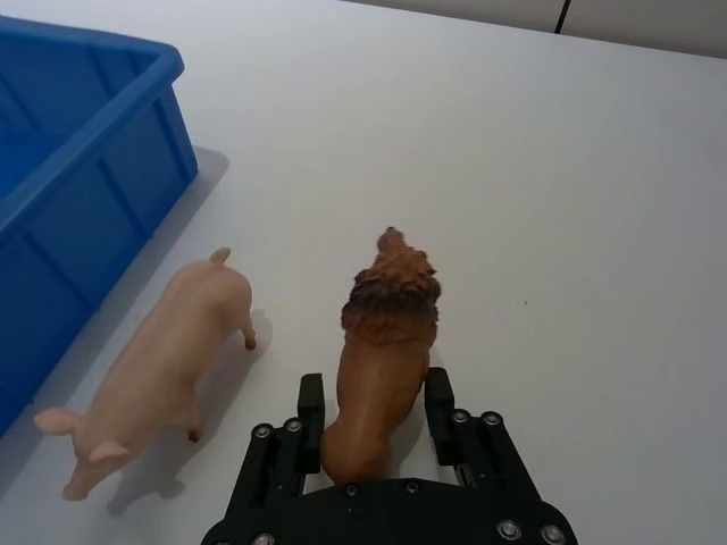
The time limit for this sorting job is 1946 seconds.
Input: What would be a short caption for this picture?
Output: Gripper reaching around a toy animal
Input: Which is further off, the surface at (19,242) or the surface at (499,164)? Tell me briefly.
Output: Probably the surface at (499,164).
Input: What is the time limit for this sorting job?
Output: The time limit is 1946 seconds.
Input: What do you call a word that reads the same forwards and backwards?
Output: A palindrome
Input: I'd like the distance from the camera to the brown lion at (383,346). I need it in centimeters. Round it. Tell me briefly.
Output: Maybe 15 cm.
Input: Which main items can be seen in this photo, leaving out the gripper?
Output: Toy lion, toy pig, blue bin
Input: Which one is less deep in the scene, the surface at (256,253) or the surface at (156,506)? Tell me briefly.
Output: The surface at (156,506) is nearer.
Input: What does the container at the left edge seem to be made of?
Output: It seems to be made of plastic.
